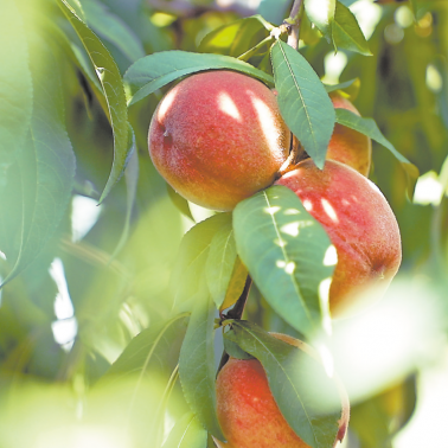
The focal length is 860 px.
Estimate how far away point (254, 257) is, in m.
0.371
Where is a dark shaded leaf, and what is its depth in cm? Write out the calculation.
Position in the image: (287, 256)
Edges: (258, 192), (318, 331)
Apparent span = √((318 - 258)² + (331 - 192)²) = 151 px
Real span ≈ 6.5 cm
Depth = focal length · real span / apparent span = 860 · 6.5 / 151 = 37.0 cm
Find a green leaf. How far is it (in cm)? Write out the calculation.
Position in the image: (45, 161)
Edges: (19, 273), (50, 48)
Apparent span = √((50 - 19)² + (273 - 48)²) = 227 px
Real span ≈ 11.8 cm
Depth = focal length · real span / apparent span = 860 · 11.8 / 227 = 44.7 cm
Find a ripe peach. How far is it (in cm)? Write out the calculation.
Position in the image: (350, 225)
Edges: (308, 159), (385, 287)
Apparent span = √((385 - 308)² + (287 - 159)²) = 149 px
Real span ≈ 7.5 cm
Depth = focal length · real span / apparent span = 860 · 7.5 / 149 = 43.3 cm
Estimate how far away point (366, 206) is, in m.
0.440
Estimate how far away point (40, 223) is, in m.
0.436
